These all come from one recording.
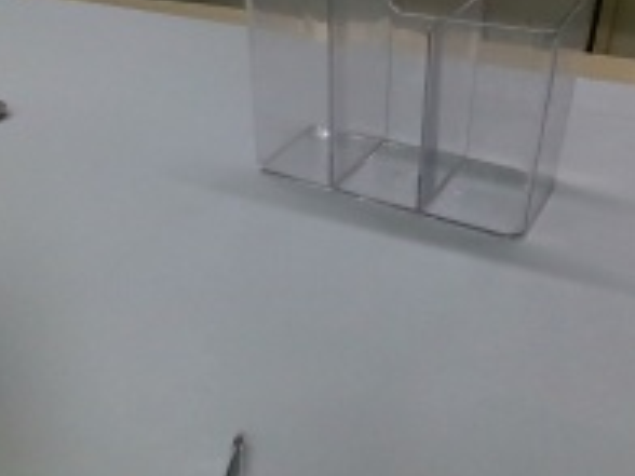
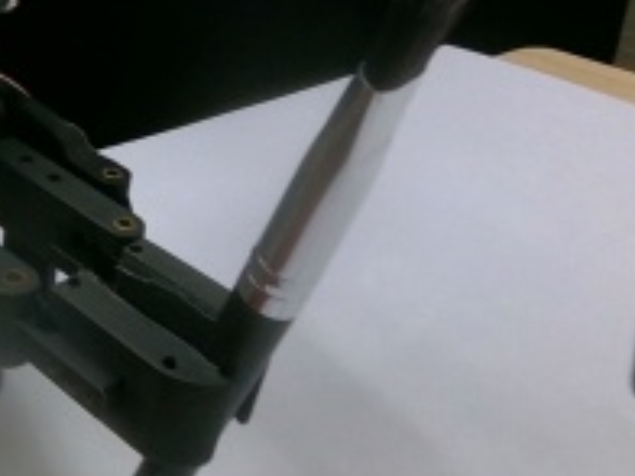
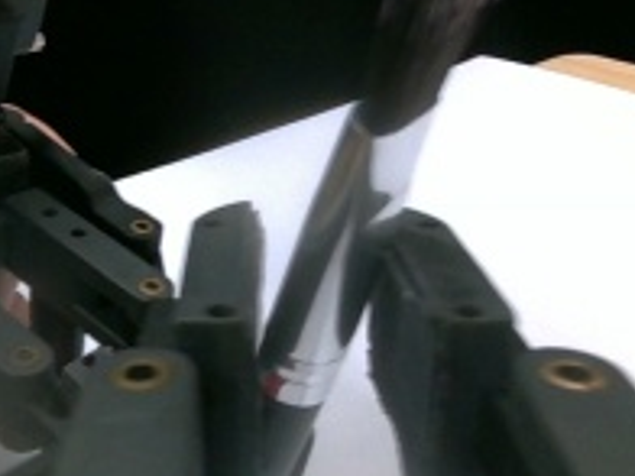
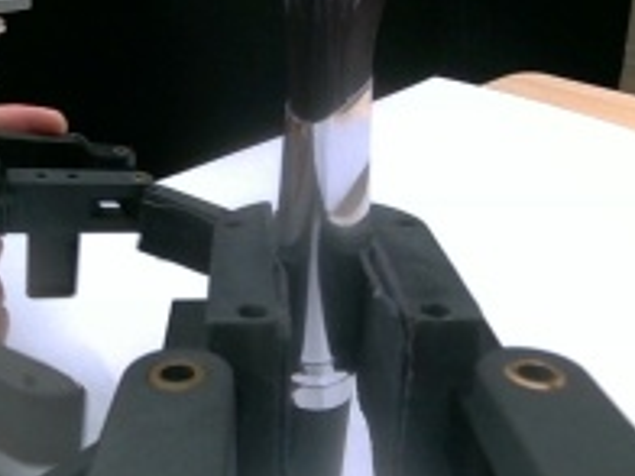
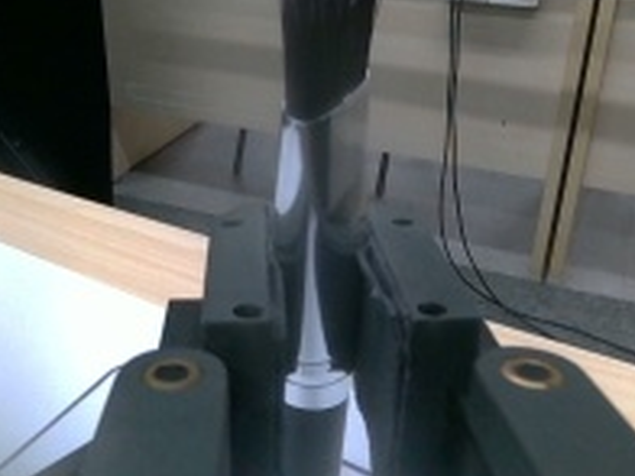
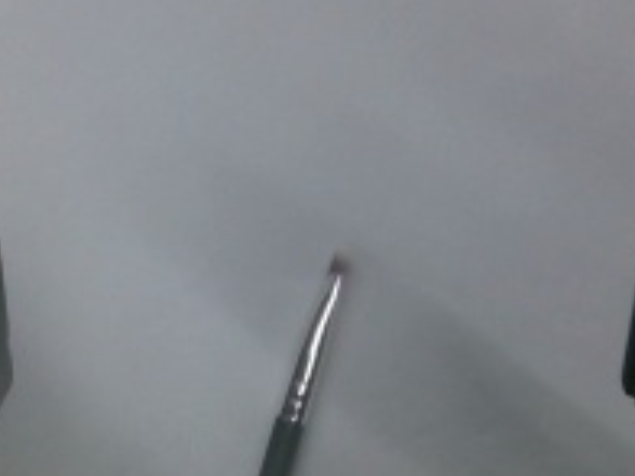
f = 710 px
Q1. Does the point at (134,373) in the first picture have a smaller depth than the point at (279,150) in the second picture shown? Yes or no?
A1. Yes

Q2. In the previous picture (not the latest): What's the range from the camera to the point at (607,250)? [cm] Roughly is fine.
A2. Roughly 168 cm

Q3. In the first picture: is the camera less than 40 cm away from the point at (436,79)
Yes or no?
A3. Yes

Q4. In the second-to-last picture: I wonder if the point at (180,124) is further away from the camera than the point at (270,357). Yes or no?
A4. Yes

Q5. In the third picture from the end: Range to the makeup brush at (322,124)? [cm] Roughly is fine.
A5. Roughly 9 cm

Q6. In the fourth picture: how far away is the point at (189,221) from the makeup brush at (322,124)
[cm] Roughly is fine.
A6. Roughly 15 cm

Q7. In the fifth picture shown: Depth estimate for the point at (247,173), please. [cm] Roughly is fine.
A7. Roughly 200 cm

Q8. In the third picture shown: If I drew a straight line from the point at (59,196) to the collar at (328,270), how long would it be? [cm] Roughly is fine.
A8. Roughly 10 cm

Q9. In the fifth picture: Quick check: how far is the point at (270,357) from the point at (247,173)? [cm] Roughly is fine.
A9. Roughly 194 cm

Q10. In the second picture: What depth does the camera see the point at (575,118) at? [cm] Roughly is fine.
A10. Roughly 46 cm

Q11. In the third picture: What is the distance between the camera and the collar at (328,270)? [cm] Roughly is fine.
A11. Roughly 9 cm

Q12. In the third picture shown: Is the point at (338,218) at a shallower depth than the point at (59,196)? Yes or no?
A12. Yes

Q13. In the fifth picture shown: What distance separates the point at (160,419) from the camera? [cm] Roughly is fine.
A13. Roughly 6 cm

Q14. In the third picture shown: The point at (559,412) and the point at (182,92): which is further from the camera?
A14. The point at (182,92)

